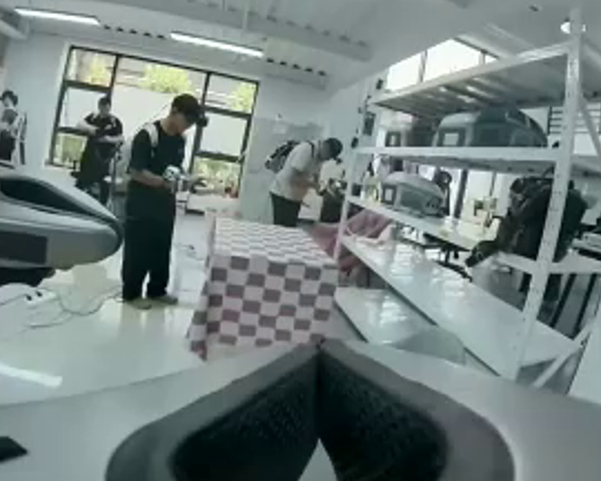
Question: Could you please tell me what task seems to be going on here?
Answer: Several people are standing around a bright workroom, and some of them seem to be looking at or handling things in their hands.

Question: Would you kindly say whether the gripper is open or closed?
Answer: It appears closed, with the tips meeting.

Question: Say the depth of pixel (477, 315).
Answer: 1.66 m

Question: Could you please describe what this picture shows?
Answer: It shows a bright white room with several people standing, a table covered in a checkered cloth, white metal shelves holding bulky grey objects, and dark gripper jaws in the foreground.

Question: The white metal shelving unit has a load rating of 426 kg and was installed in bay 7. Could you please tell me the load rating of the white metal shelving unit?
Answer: The white metal shelving unit has a load rating of 426 kg.

